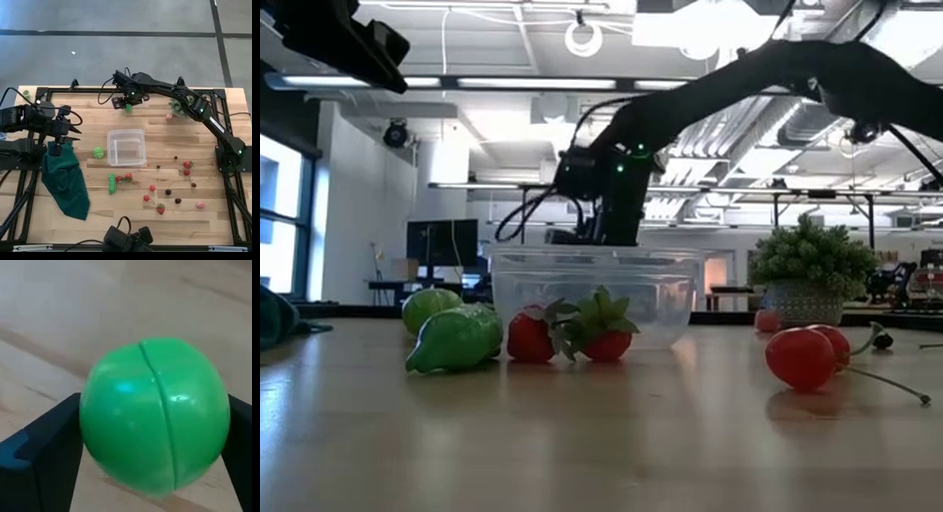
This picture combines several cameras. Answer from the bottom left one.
| the bright green ball at column 155, row 412 real width | 1.8 inches. |
